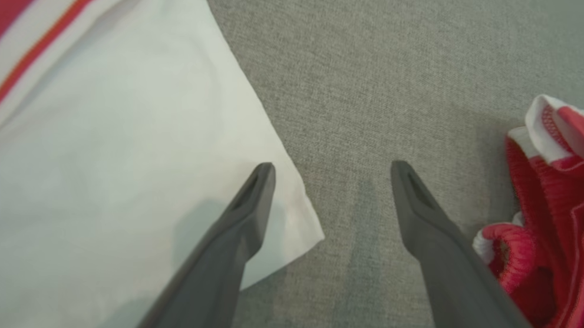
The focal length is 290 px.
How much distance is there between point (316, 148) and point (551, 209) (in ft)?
0.344

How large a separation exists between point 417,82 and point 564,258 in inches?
3.96

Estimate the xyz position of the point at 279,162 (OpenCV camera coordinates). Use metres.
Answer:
(-0.005, -0.001, 0.117)

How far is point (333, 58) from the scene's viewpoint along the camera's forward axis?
5.33 inches

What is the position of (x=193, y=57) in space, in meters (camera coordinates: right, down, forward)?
(-0.037, -0.041, 0.112)

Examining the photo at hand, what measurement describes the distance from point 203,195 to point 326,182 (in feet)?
0.159

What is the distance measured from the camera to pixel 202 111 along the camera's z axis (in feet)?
0.369

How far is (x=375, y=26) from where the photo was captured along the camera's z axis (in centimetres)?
14.6

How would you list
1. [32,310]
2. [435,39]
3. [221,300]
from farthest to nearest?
[435,39], [32,310], [221,300]

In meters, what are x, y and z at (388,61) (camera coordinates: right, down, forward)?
(0.050, -0.053, 0.144)

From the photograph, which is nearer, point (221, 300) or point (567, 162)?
point (221, 300)

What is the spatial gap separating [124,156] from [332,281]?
3.58 inches

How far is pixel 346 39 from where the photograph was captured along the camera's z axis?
0.459 feet

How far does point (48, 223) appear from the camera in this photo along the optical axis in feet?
0.325

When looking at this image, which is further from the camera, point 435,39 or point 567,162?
point 435,39

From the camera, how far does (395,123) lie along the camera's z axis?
0.138 metres

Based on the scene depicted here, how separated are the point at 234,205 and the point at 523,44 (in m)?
0.220

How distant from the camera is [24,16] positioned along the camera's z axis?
0.307ft

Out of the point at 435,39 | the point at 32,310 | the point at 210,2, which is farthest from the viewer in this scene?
the point at 435,39

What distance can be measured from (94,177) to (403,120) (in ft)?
0.425

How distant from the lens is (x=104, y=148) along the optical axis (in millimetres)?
105

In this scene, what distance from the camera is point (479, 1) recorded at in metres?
0.176
